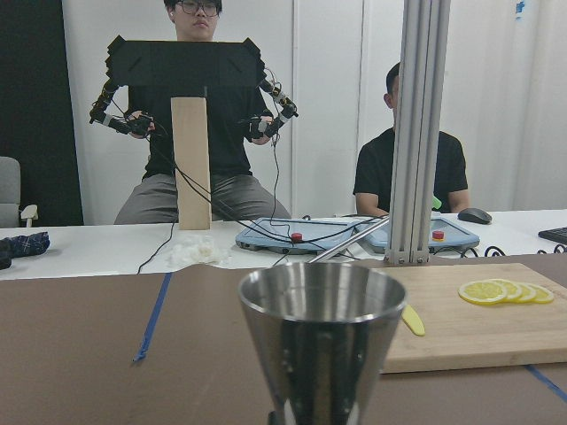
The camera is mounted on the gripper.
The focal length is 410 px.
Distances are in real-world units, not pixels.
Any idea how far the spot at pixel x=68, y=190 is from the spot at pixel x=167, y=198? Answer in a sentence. It's about 3.6 ft.
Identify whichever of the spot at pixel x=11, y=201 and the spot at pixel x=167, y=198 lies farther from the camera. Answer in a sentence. My answer is the spot at pixel x=11, y=201.
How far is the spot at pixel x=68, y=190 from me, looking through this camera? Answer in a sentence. It's roughly 7.5 ft from the lens.
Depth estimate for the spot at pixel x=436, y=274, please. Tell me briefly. Roughly 2.0 ft.
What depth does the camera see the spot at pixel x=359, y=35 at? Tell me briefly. 8.1 ft.
